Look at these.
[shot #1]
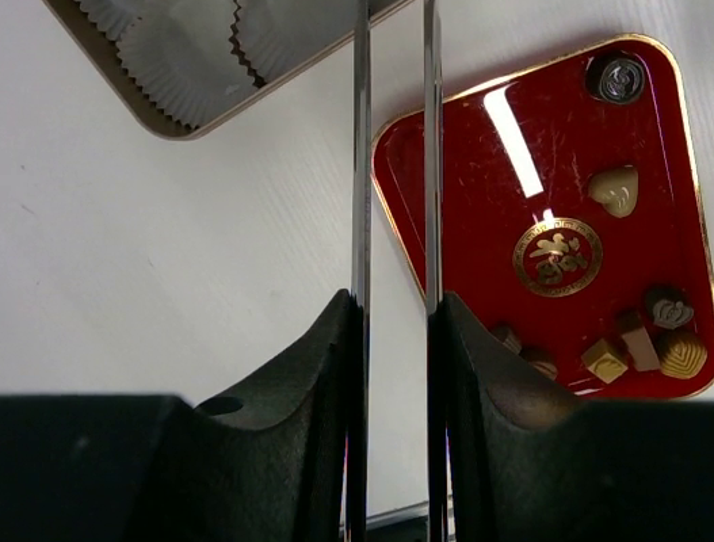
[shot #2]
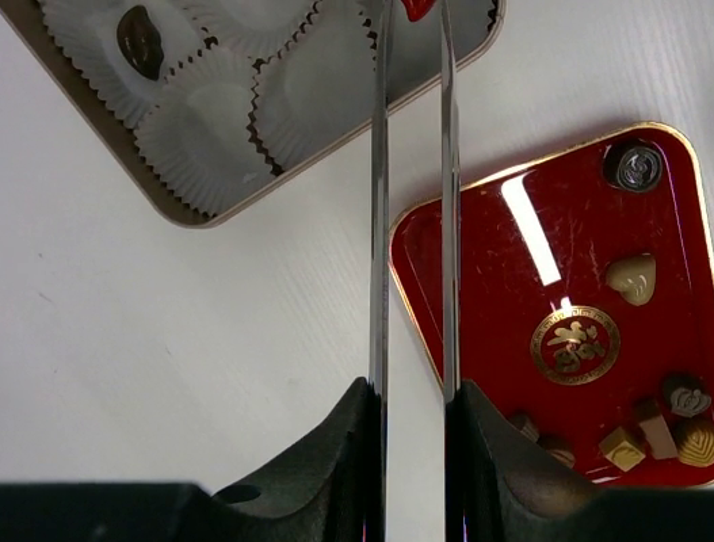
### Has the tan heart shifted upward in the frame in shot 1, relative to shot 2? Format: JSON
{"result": "yes"}

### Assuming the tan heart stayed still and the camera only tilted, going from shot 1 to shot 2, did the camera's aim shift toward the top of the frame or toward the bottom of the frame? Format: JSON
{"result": "toward the top of the frame"}

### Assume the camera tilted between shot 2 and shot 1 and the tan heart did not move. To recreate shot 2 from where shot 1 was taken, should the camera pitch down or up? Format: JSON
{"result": "up"}

